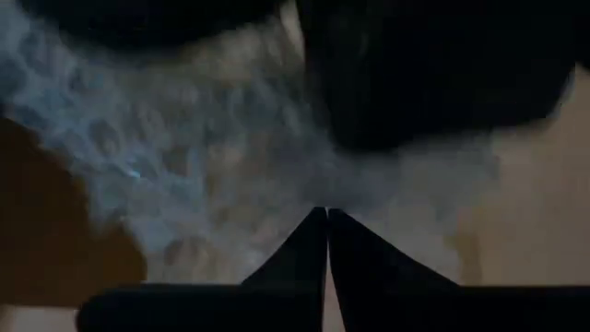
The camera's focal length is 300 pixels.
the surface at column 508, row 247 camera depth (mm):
220
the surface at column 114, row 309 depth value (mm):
34
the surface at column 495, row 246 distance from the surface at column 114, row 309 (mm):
259
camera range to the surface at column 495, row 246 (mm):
224
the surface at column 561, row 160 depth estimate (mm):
234
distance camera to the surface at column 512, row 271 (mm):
212
